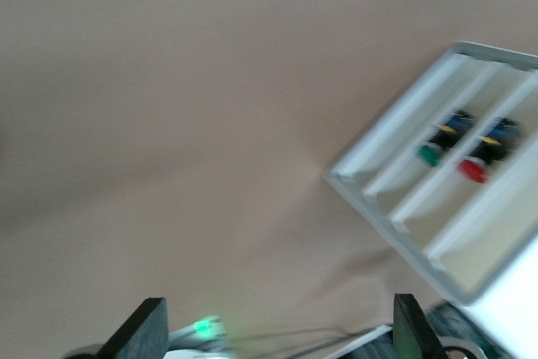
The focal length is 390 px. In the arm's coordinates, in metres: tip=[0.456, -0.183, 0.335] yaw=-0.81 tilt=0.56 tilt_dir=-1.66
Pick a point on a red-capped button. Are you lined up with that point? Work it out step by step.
Red-capped button: pixel (474, 170)
Going straight down, the gripper lands at: (183, 84)
Gap right in the picture ~ 0.289 m
Gap up in the picture ~ -0.093 m
Picture right, in the arm's axes = (cos(yaw), sin(yaw)) = (cos(-0.81), sin(-0.81)) = (0.689, -0.724)
Picture up, in the arm's axes = (-sin(yaw), cos(yaw)) = (0.724, 0.689)
Move = gap right * picture right + gap up * picture up = 0.289 * (0.689, -0.724) + (-0.093) * (0.724, 0.689) = (0.132, -0.273) m
New position = tip + move = (0.456, -0.183) + (0.132, -0.273) = (0.588, -0.456) m
Distance to move = sqrt(0.132**2 + (-0.273)**2) = 0.303 m
Lined up (within 0.02 m)? 0.303 >= 0.02, so no
